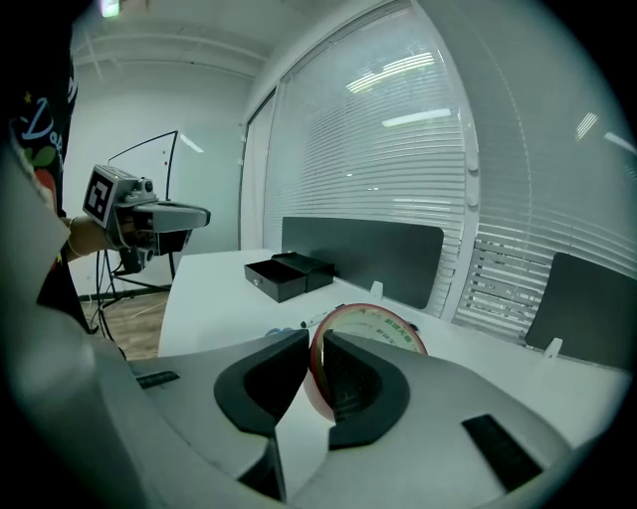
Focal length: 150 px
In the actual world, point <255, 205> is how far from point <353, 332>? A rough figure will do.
83 inches

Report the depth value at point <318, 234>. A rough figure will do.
26 inches

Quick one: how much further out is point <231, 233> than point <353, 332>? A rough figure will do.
67 inches

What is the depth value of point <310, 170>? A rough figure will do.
29 inches

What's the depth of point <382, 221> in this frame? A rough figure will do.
17 inches

